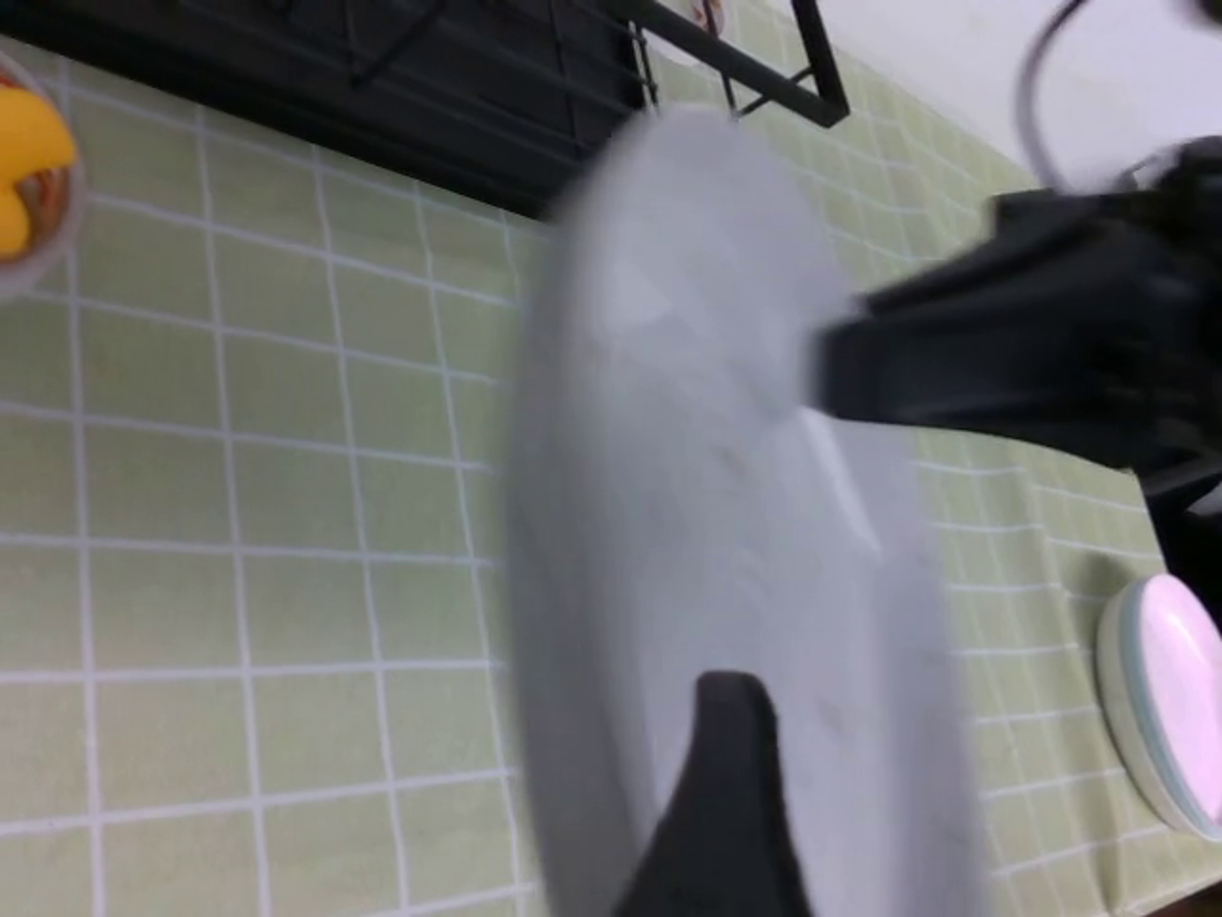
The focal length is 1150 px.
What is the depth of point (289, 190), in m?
0.476
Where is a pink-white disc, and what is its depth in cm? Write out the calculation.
Position in the image: (1175, 698)
Opposite edges: (1158, 575), (1158, 816)
Apparent span = 816 - 575 = 241 px
Real span ≈ 18.0 cm
Depth = focal length · real span / apparent span = 1150 · 18.0 / 241 = 85.9 cm
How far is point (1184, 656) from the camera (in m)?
0.890
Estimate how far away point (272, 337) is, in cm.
44.1
